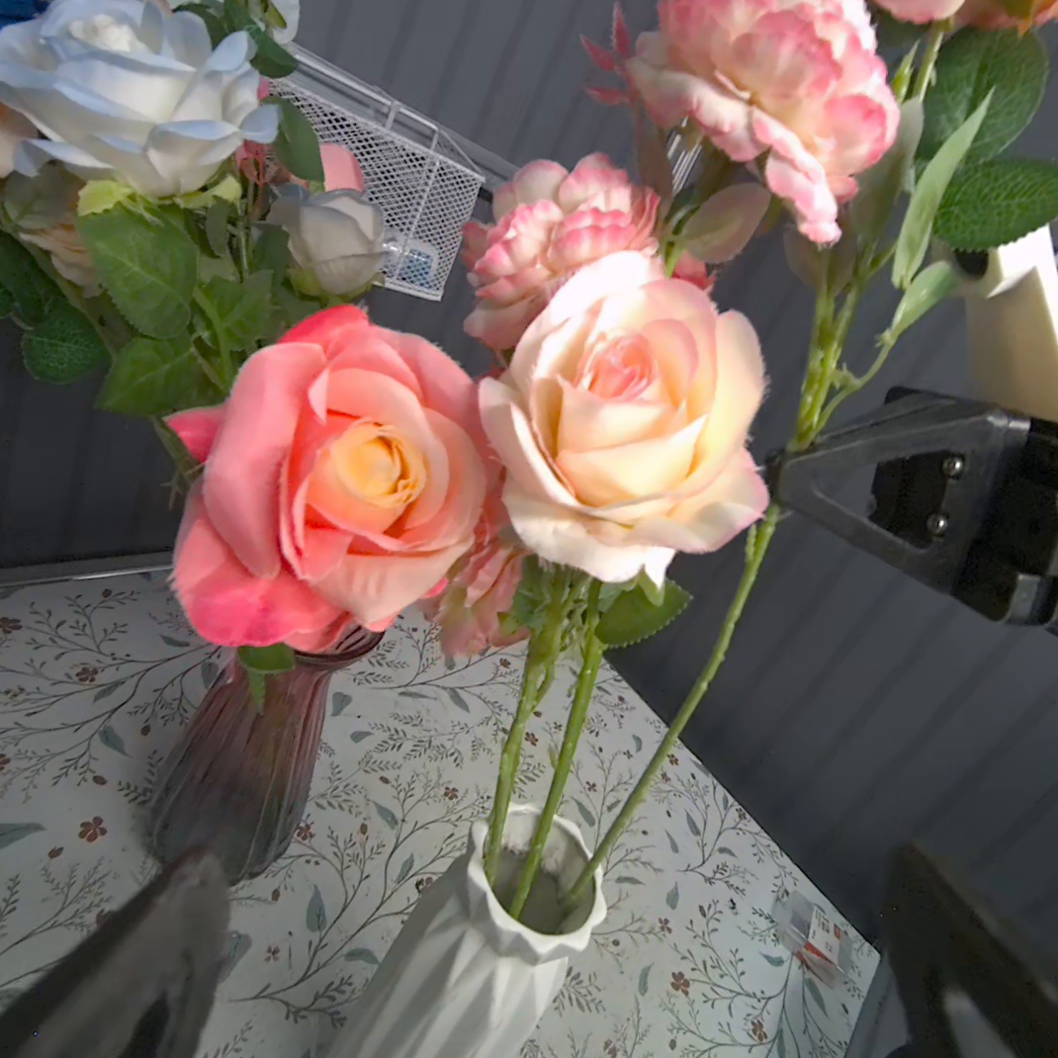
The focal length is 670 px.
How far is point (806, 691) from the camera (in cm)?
81.4
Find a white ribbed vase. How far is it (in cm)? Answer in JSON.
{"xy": [445, 1014], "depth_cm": 29.7}
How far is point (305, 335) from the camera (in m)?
0.161
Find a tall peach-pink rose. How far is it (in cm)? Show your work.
Pixel: (332, 508)
Endpoints: (179, 596), (469, 378)
Apparent size = √((469 − 179)² + (596 − 378)²) = 363 px
True size ≈ 8.5 cm
Distance = focal length × true size ÷ apparent size = 670 × 8.5 ÷ 363 = 15.7 cm
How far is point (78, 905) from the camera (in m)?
0.419
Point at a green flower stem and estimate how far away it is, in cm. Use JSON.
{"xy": [589, 615], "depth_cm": 24.0}
